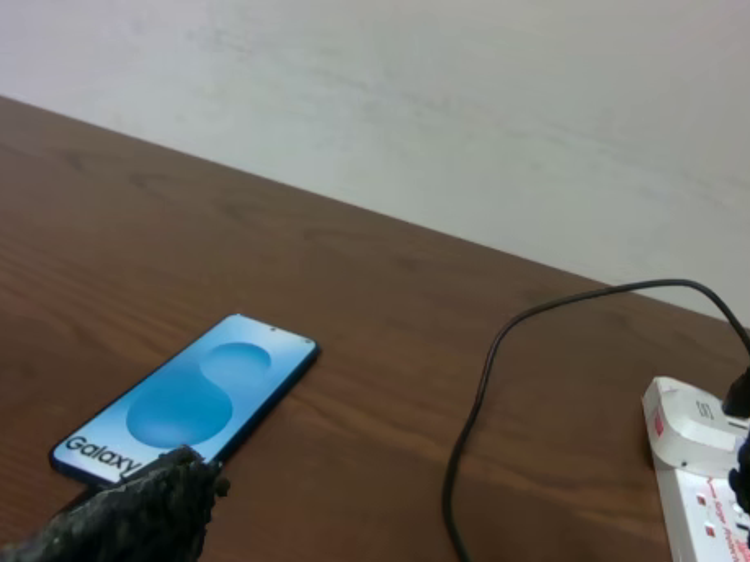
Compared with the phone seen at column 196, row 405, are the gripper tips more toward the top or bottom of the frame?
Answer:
bottom
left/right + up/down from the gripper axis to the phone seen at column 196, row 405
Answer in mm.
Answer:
152mm to the left, 118mm down
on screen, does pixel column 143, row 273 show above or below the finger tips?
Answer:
above
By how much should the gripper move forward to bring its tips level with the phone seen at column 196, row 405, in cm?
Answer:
18.0cm
